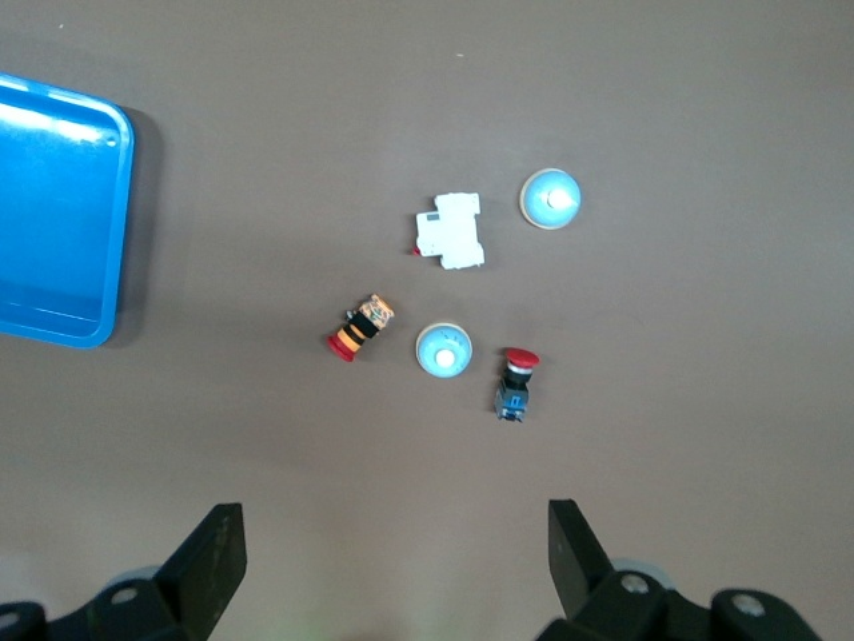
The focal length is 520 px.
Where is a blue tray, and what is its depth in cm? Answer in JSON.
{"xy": [67, 140], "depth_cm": 54.1}
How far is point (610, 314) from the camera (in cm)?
60.0
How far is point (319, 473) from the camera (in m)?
0.64
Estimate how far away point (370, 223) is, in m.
0.57
